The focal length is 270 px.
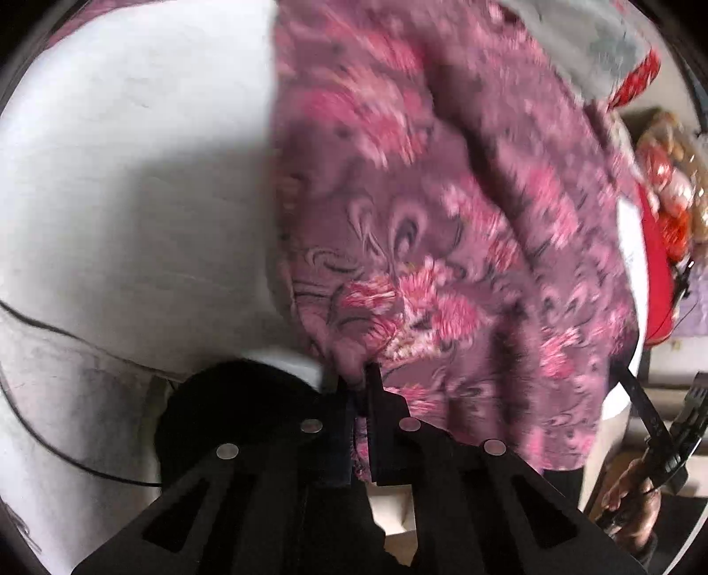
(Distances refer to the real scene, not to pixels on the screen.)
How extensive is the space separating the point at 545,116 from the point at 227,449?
0.296 metres

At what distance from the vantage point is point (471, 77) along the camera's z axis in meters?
0.142

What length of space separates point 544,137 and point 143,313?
0.357m

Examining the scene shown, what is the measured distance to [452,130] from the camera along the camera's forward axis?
162 millimetres

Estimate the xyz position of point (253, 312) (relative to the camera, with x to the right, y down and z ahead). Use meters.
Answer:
(-0.082, 0.011, 0.209)

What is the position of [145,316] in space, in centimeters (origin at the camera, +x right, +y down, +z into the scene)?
(-17.3, 1.5, 17.5)

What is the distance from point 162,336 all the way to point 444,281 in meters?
0.217

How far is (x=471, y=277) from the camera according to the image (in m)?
0.169

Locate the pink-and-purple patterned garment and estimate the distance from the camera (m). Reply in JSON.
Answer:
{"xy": [442, 220], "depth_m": 0.159}

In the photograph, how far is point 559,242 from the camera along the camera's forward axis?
0.525 ft

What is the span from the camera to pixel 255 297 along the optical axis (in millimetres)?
209

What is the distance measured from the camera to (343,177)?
0.139 m

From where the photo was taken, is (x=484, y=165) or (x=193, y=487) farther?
(x=484, y=165)

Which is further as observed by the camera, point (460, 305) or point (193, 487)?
point (460, 305)

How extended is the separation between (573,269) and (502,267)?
0.070 meters

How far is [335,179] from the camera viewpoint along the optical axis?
0.138 meters

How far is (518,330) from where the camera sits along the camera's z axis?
0.172 metres

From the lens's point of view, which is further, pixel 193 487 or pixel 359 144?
pixel 359 144
